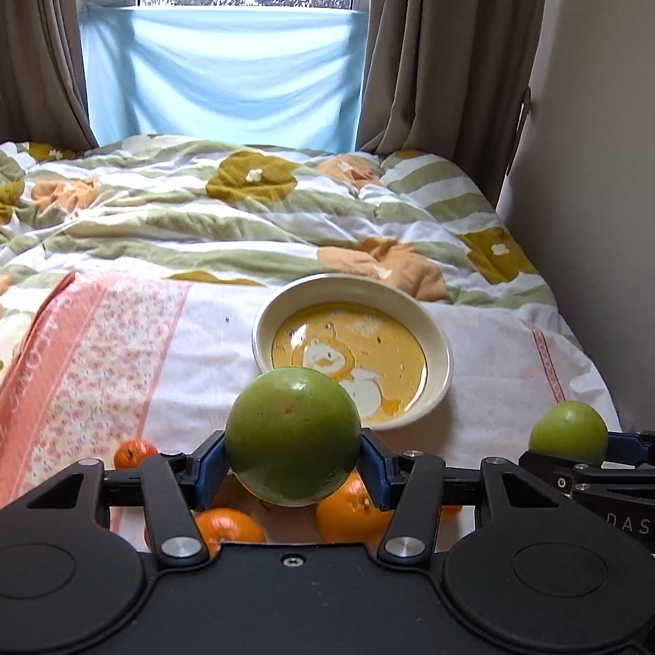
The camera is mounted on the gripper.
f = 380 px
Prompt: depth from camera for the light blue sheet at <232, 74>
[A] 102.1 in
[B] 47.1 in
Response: B

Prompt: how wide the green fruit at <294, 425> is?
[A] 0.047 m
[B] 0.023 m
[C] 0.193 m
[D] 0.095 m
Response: A

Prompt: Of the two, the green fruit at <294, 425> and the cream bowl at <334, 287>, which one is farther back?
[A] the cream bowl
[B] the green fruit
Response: A

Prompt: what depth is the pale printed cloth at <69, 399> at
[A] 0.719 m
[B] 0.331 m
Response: B

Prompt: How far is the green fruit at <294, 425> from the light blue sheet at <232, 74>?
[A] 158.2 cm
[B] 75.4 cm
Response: A

